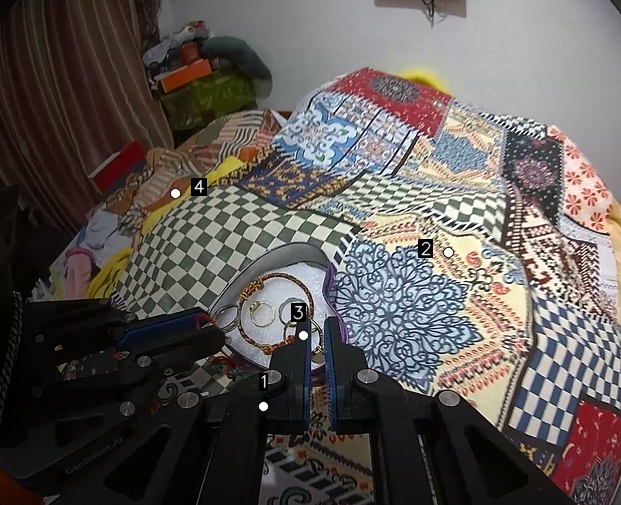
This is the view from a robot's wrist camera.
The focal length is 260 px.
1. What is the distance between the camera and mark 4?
about 66.7 cm
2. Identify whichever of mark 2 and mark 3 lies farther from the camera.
mark 2
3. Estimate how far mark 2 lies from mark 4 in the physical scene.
about 70.2 cm
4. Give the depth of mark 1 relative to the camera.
about 6.6 cm
